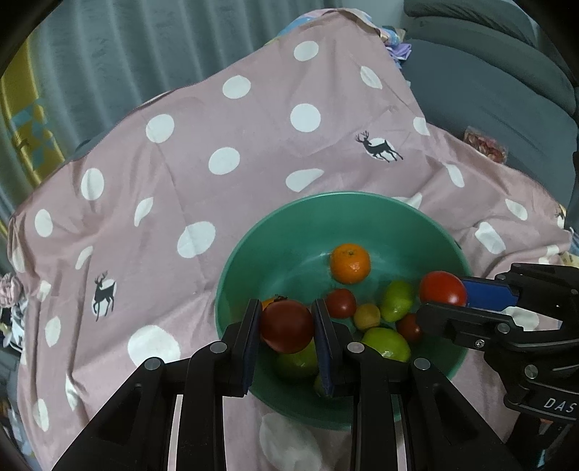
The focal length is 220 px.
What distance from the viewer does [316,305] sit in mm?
112

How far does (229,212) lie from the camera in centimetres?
34.4

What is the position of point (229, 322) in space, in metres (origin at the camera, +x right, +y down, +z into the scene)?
(-0.045, 0.059, 0.164)

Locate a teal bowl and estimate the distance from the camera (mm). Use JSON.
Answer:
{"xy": [249, 239], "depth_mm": 200}

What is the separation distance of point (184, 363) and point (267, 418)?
0.12 meters

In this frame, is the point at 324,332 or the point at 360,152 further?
the point at 360,152

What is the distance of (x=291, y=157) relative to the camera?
41.9 cm

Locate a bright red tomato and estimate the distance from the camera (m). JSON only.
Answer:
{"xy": [442, 288], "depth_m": 0.094}

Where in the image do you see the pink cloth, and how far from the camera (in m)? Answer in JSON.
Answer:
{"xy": [217, 119], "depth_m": 0.419}

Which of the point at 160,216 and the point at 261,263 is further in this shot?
the point at 160,216

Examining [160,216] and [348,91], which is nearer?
[160,216]

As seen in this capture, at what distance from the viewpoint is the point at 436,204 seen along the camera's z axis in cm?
29.6

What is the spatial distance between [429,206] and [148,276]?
44.1 cm

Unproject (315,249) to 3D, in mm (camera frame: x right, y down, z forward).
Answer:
(31, 2, 250)

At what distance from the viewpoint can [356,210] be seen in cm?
22.3

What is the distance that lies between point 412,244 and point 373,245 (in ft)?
0.16

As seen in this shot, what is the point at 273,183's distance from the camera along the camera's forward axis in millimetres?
374

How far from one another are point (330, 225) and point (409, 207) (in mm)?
87

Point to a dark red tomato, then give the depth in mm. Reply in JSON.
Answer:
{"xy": [287, 328], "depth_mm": 101}

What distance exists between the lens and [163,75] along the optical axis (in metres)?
0.58

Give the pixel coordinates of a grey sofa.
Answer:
(488, 83)

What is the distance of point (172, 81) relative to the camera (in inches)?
24.40

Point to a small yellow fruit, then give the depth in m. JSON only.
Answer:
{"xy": [367, 316], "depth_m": 0.187}
